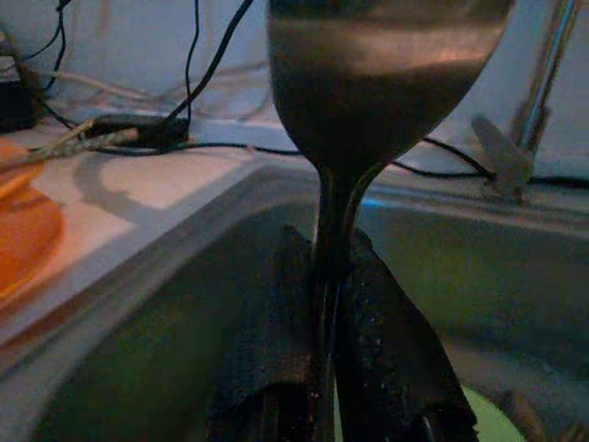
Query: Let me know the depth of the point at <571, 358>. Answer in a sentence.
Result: Along the camera's viewing axis, the point at <571, 358> is 35.4 cm out.
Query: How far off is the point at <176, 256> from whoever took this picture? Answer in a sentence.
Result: The z-distance from the camera to the point at <176, 256> is 26.9 cm.
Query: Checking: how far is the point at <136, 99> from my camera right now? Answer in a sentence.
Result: From the lens, the point at <136, 99> is about 51.5 cm away.
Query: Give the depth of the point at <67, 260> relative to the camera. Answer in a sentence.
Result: Looking through the camera, the point at <67, 260> is about 25.9 cm away.
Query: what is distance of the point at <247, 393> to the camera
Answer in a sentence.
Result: The point at <247, 393> appears at a camera distance of 5.5 cm.
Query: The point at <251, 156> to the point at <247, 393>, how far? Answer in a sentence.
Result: The distance from the point at <251, 156> to the point at <247, 393> is 42.8 cm.
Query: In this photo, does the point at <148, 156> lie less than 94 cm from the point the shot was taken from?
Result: yes
